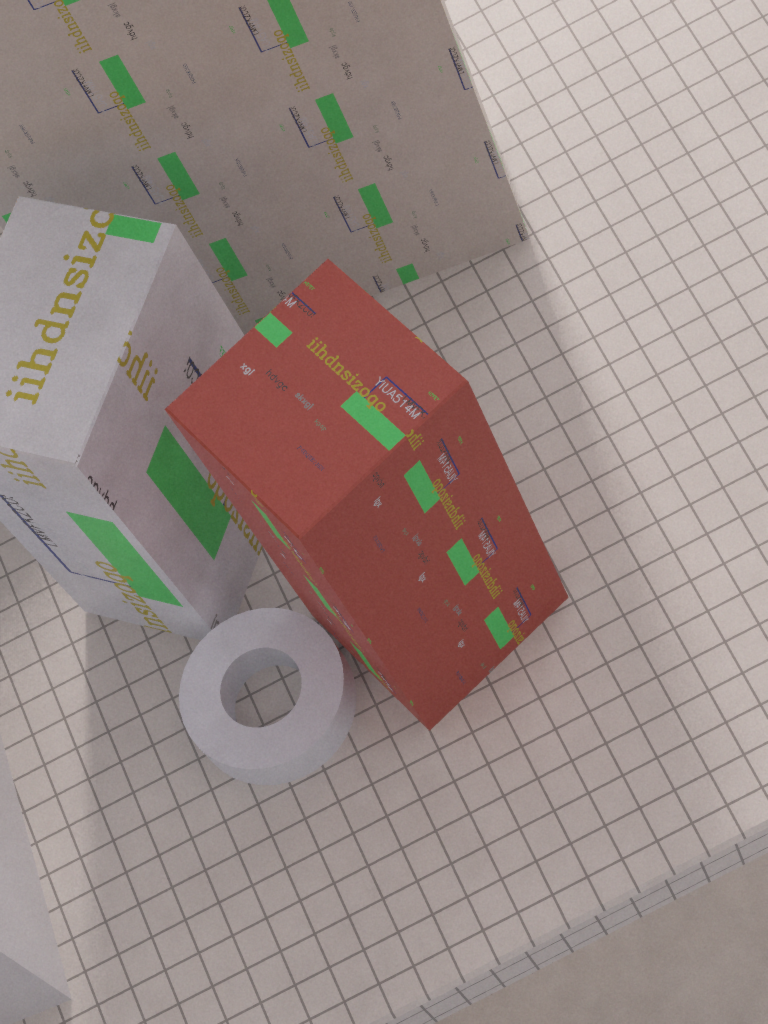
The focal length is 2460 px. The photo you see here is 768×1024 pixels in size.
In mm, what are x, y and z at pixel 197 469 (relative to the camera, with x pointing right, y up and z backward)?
(-68, 16, -898)

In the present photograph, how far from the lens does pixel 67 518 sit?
86.8 centimetres

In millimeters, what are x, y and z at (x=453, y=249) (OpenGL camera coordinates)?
(28, 106, -990)

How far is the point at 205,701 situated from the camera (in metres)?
0.926

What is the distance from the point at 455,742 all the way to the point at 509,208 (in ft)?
0.709

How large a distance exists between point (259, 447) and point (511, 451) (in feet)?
0.663

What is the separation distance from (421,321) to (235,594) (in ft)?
0.451

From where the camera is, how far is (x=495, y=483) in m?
0.827

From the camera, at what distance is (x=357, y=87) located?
88.4 centimetres

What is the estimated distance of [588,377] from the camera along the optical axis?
0.965m

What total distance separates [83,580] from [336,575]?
0.173 metres

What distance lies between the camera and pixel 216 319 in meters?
0.887

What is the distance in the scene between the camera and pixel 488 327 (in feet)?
3.233

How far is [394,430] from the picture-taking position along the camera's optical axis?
2.523ft

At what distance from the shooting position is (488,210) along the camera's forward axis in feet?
3.190

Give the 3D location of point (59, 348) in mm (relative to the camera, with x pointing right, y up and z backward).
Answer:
(-110, 55, -831)

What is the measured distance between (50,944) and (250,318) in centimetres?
26.3

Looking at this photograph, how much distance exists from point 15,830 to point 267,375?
238mm
